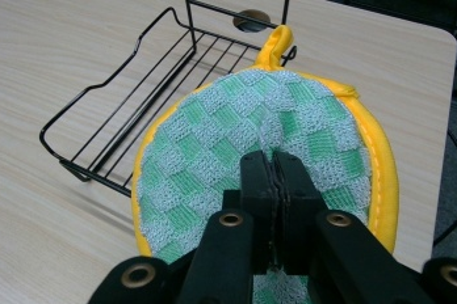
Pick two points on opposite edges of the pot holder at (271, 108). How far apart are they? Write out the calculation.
True span ≈ 12.8 cm
Opposite edges: (140, 148), (383, 135)
Span in the image = √((383 − 140)² + (148 − 135)²) = 243 px
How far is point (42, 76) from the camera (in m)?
0.332
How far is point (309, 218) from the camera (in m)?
0.076
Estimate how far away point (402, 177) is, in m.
0.260
